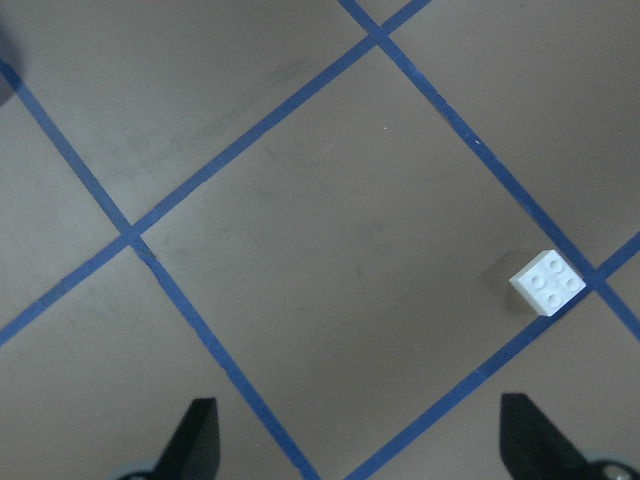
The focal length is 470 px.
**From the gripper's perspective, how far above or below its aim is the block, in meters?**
0.013 m up

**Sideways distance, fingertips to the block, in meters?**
0.137 m to the right

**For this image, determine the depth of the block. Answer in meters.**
approx. 0.308 m

